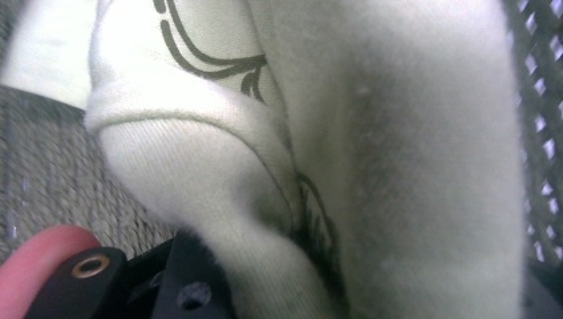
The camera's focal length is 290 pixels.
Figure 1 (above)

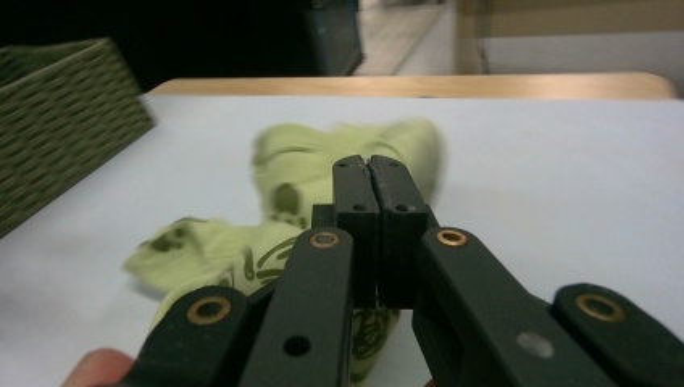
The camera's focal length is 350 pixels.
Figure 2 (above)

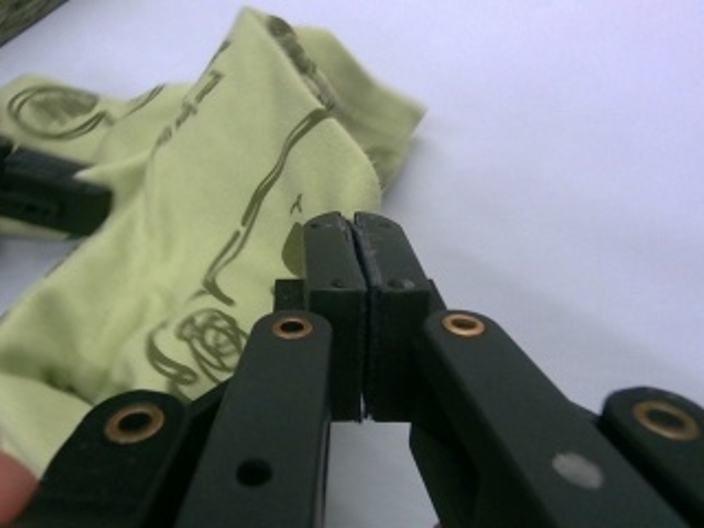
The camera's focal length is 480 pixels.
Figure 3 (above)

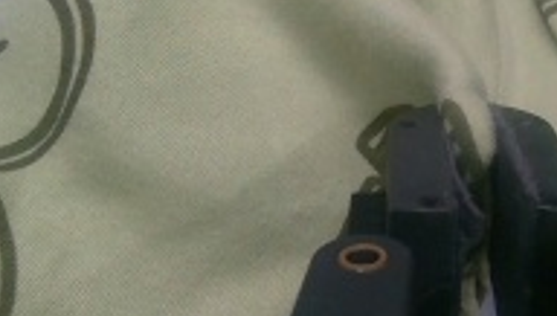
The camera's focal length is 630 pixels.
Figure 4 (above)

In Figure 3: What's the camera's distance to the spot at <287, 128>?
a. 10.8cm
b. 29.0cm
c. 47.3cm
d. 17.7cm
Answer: d
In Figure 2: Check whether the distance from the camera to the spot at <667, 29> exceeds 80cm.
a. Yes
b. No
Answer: a
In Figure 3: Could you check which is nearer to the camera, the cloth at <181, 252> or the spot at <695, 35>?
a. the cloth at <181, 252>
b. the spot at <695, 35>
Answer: a
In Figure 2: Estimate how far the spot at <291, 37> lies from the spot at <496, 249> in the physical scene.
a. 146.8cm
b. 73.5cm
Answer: a
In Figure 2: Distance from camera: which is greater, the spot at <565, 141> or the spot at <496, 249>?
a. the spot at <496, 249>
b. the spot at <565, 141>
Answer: b
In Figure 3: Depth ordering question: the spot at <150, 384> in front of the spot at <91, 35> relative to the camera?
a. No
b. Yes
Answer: b
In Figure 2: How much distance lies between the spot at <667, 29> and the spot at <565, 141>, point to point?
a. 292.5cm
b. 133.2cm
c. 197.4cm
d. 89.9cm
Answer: b
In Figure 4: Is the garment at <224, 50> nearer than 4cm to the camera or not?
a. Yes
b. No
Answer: b
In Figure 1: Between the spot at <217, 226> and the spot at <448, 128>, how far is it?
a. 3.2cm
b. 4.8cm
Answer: b
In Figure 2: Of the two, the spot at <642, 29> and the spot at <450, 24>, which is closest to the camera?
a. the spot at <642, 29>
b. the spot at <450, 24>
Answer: a
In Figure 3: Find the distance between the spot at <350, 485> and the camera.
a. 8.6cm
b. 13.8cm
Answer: b
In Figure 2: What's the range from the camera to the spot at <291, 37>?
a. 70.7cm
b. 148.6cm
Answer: b
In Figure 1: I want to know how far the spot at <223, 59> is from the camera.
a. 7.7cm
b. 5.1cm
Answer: a
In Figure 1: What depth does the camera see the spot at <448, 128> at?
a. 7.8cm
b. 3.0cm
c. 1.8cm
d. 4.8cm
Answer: d
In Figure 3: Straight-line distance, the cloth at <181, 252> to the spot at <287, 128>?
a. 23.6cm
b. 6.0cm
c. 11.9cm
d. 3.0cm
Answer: b
